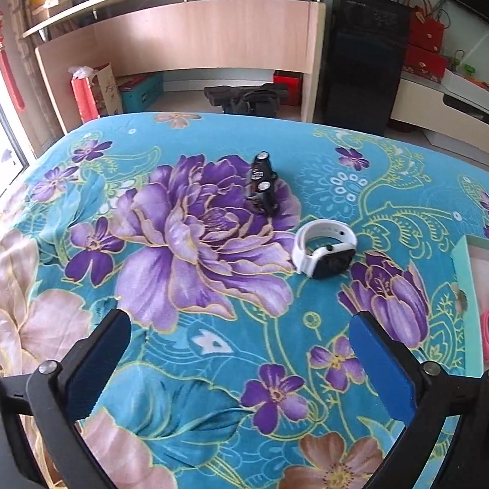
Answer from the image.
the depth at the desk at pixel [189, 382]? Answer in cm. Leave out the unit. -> 16
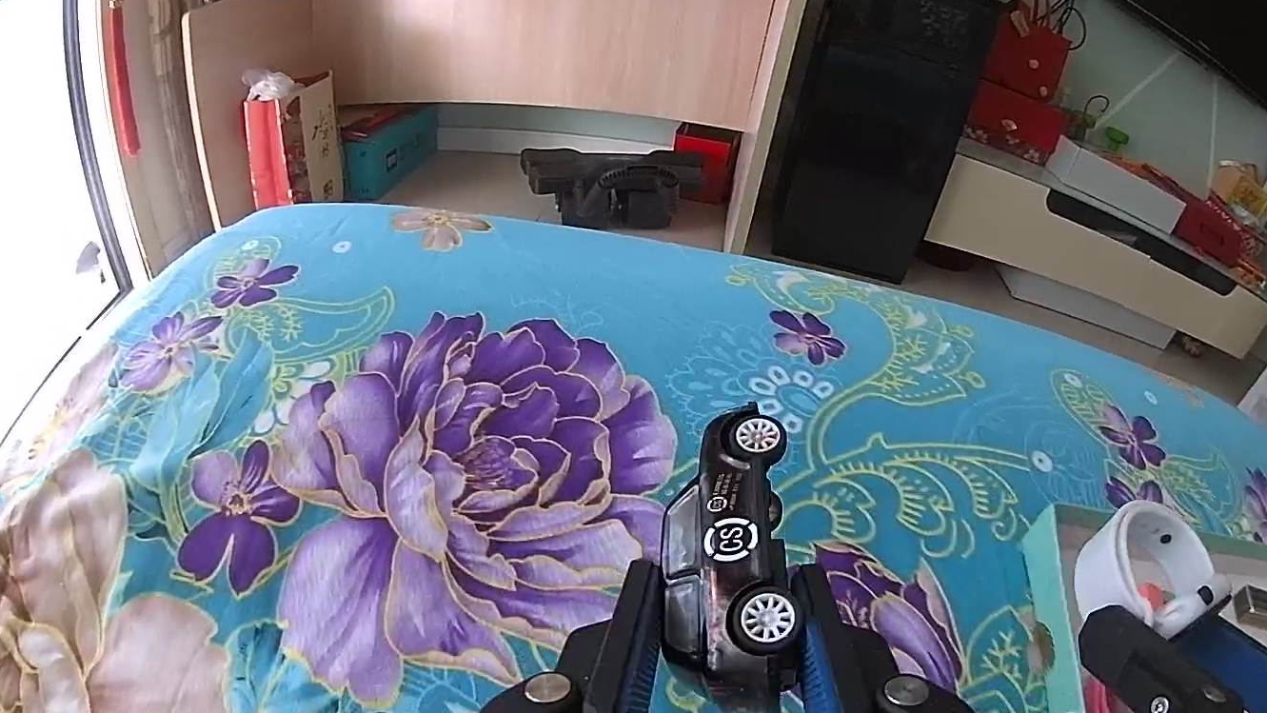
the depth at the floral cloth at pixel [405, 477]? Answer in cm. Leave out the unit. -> 23
